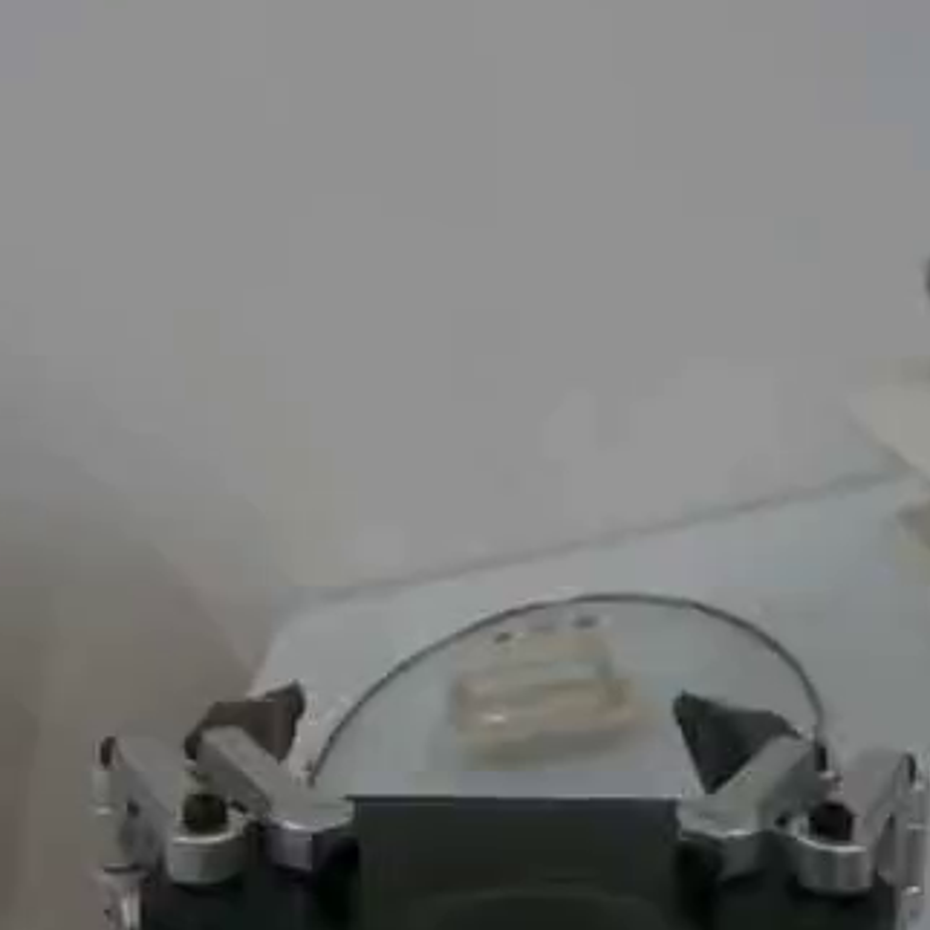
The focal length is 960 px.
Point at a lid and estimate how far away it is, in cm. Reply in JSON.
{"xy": [524, 711], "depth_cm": 50.9}
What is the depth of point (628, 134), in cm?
60.6
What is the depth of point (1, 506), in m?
0.787
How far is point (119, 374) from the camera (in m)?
0.723
